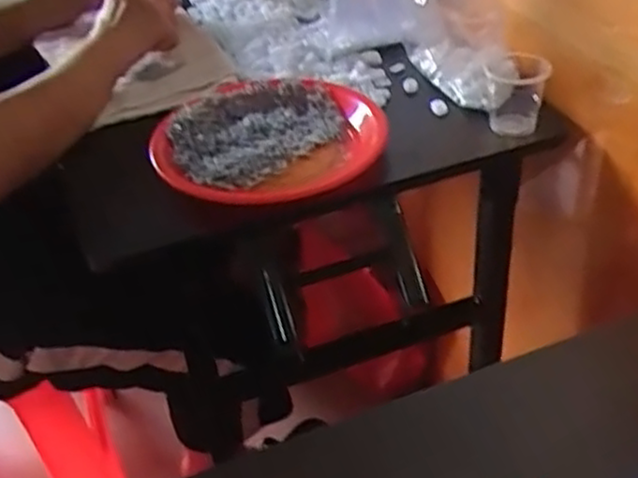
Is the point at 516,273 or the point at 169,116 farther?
the point at 516,273

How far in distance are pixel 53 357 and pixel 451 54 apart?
1.968ft

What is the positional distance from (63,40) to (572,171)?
4.172ft

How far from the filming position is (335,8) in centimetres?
91.2

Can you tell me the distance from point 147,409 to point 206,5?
86.2 centimetres

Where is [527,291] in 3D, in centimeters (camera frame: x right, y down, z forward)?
(28.9, 7.3, 103.8)

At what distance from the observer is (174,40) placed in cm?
101.9

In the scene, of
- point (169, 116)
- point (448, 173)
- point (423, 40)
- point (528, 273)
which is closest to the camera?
point (448, 173)

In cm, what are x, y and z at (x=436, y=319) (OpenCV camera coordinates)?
(14.3, 9.8, 91.5)

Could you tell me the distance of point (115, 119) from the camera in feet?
2.885

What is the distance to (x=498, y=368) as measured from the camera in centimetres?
52.5

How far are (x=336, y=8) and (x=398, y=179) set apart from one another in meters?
0.290

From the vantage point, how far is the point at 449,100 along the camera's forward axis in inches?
33.25

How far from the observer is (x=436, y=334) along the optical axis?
3.036 ft

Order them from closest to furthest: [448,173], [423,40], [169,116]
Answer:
[448,173]
[169,116]
[423,40]

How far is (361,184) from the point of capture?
0.718 meters

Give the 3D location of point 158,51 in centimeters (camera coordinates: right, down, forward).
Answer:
(-21.3, -24.9, 100.1)

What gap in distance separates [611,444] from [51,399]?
0.820 meters

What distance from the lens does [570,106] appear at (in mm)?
771

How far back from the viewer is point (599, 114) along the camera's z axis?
772 mm

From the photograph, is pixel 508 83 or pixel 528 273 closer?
pixel 508 83

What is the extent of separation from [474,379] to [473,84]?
0.422 m

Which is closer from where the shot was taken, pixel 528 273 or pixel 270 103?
pixel 270 103
